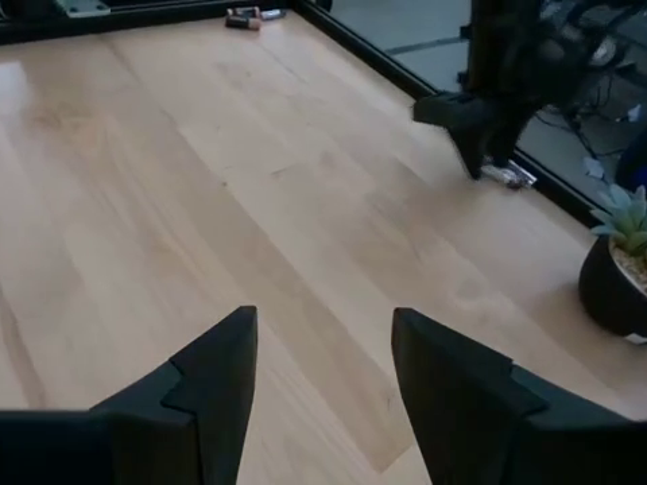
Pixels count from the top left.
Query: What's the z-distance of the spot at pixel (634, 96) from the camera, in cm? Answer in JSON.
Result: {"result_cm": 247.0}
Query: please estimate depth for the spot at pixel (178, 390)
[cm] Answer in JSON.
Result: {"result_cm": 6.1}
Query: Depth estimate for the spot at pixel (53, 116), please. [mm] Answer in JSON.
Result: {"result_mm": 395}
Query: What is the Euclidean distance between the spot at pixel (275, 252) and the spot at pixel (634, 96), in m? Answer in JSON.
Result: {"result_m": 2.826}
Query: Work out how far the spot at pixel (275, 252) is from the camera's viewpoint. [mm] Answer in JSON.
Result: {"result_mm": 350}
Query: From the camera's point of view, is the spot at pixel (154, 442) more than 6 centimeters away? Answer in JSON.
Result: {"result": false}
